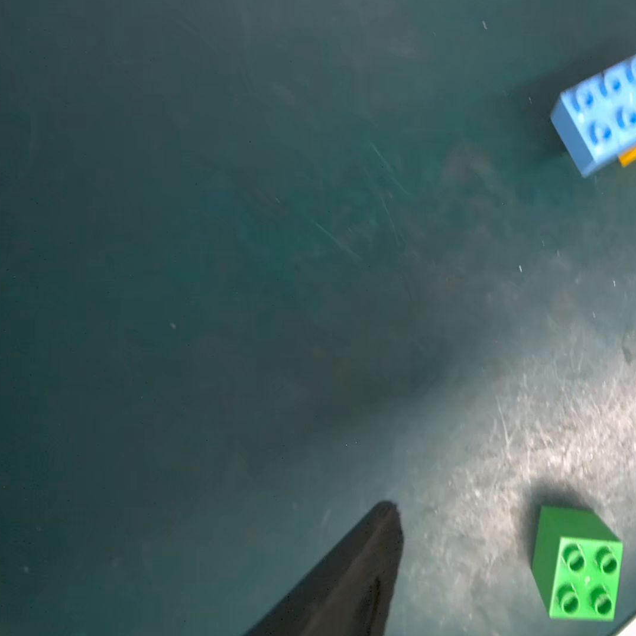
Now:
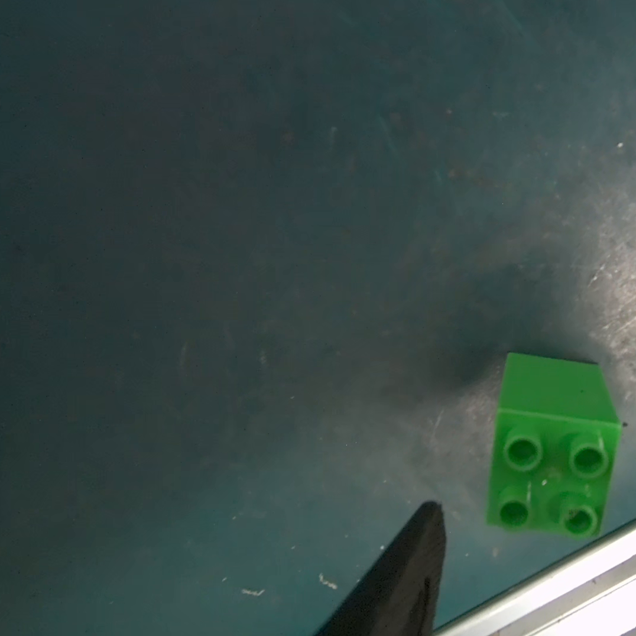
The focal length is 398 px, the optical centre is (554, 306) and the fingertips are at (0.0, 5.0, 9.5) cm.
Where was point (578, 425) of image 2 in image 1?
[600, 543]
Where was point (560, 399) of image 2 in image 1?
[587, 529]
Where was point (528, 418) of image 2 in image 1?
[573, 540]
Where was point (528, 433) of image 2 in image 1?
[577, 549]
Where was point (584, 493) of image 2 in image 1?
[608, 588]
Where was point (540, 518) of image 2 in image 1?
[585, 607]
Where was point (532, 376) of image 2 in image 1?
[565, 517]
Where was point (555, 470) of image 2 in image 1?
[592, 571]
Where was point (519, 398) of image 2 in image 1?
[564, 529]
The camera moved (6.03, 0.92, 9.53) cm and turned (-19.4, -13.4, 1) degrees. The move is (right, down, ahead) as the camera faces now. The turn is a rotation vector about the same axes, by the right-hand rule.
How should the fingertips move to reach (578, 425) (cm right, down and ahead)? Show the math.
In image 1: (600, 543)
Lens distortion: small
Without the rotation = (600, 543) rotated by (19.4, 13.4, -1) degrees = (690, 392)
Shift in x = 690 − 578 = 112 px
Pixels from centre = 690 − 554 = 136 px
Depth = (focal length × move right − pixels from centre × move ahead) ÷ shift = (398 × 6.03 − 136 × 9.53) ÷ 112 = (2399.94 − 1296.08) ÷ 112 = 1103.86 ÷ 112 = 9.9 cm
Right of the camera = (x − centre x) × depth ÷ focal length = (578 − 554) × 9.9 ÷ 398 = 0.6 cm
Down from the camera = (y − centre y) × depth ÷ focal length = (425 − 306) × 9.9 ÷ 398 = 3.0 cm
From the fingertips = (right, down, depth) − fingertips = (0.6, 3.0, 9.9) − (0.0, 5.0, 9.5) = (0.6, -2.0, 0.4) cm
Between the fingers? no
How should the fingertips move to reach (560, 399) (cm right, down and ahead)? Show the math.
In image 1: (587, 529)
Lens distortion: small
Without the rotation = (587, 529) rotated by (19.4, 13.4, -1) degrees = (678, 379)
Shift in x = 678 − 560 = 118 px
Pixels from centre = 678 − 554 = 124 px
Depth = (focal length × move right − pixels from centre × move ahead) ÷ shift = (398 × 6.03 − 124 × 9.53) ÷ 118 = (2399.94 − 1181.72) ÷ 118 = 1218.22 ÷ 118 = 10.3 cm
Right of the camera = (x − centre x) × depth ÷ focal length = (560 − 554) × 10.3 ÷ 398 = 0.2 cm
Down from the camera = (y − centre y) × depth ÷ focal length = (399 − 306) × 10.3 ÷ 398 = 2.4 cm
From the fingertips = (right, down, depth) − fingertips = (0.2, 2.4, 10.3) − (0.0, 5.0, 9.5) = (0.2, -2.6, 0.8) cm
Between the fingers? no
